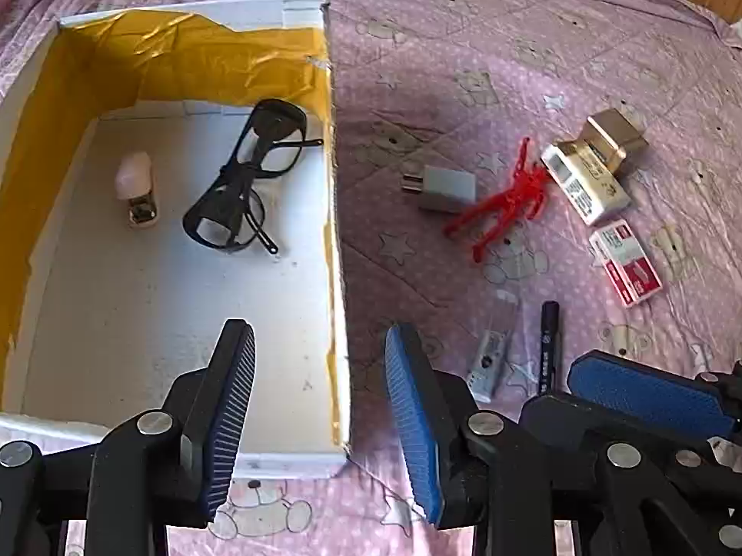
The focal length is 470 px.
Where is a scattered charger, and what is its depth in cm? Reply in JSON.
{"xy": [448, 191], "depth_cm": 35.1}
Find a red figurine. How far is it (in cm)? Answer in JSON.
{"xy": [525, 194], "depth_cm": 36.1}
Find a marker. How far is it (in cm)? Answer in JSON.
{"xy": [550, 309], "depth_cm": 30.4}
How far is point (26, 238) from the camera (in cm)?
30.2
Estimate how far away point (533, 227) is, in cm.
35.6
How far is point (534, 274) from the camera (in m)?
0.332
